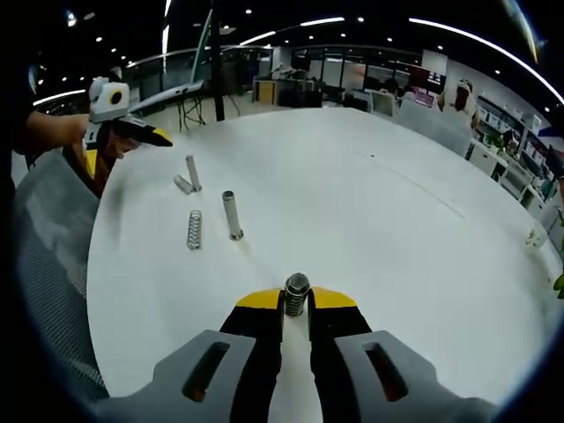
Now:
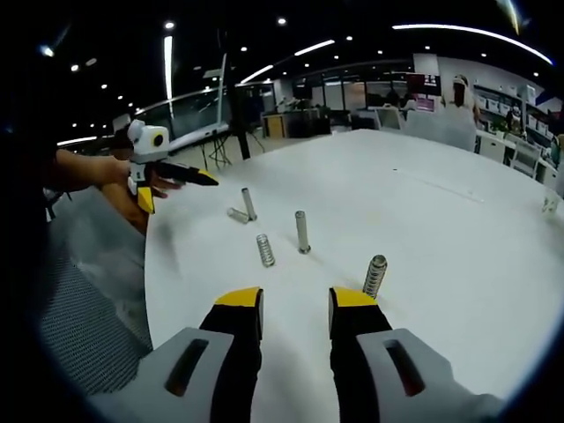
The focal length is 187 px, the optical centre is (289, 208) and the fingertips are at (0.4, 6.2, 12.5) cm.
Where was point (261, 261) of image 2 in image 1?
[187, 241]
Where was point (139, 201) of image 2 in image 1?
[86, 164]
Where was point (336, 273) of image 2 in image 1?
[262, 271]
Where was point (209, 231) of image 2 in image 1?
[154, 198]
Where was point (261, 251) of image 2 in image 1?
[190, 229]
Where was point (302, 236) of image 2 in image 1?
[232, 221]
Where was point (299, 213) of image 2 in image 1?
[227, 194]
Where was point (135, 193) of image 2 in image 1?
[84, 155]
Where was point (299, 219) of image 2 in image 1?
[227, 202]
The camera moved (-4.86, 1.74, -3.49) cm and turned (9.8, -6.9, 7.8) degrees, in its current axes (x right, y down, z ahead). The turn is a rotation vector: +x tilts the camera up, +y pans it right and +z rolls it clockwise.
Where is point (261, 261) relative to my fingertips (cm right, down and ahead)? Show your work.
Match in image 1: (187, 241)
Lens distortion: too large to triangulate
Estimated depth: about 23.2 cm
Right of the camera: about -3.5 cm
Down from the camera: about 6.8 cm
Offset = (right, down, depth) - fingertips = (-3.5, 6.8, 23.2) - (0.4, 6.2, 12.5) = (-3.9, 0.6, 10.7) cm
If I closed now, would that point be between the fingertips? no
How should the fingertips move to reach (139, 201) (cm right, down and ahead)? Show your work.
Match in image 1: (86, 164)
Lens distortion: too large to triangulate
Estimated depth: about 20.3 cm
Right of the camera: about -21.3 cm
Down from the camera: about -0.9 cm
Offset = (right, down, depth) - fingertips = (-21.3, -0.9, 20.3) - (0.4, 6.2, 12.5) = (-21.7, -7.1, 7.8) cm
If I closed now, would that point be between the fingertips? no
